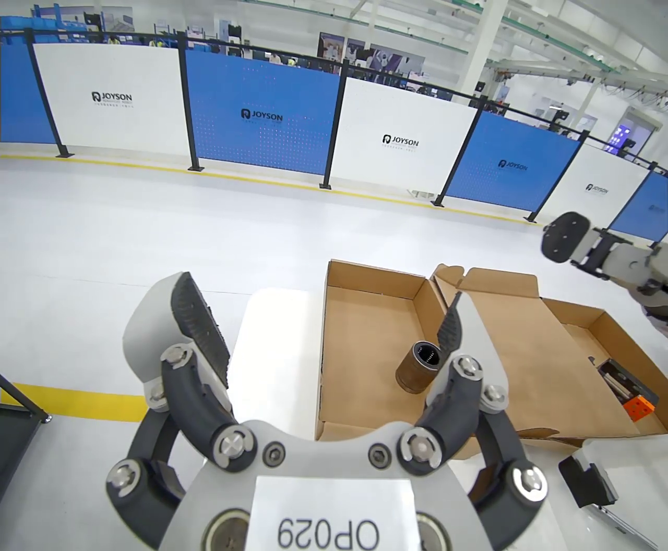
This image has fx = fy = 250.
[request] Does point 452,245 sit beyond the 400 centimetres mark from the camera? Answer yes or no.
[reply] no
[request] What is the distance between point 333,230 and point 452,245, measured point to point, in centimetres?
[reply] 111.5
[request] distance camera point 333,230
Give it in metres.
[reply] 2.079
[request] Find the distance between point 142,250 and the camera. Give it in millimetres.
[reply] 1485
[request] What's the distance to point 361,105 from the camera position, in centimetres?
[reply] 230.5
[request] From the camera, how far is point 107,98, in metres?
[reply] 2.069
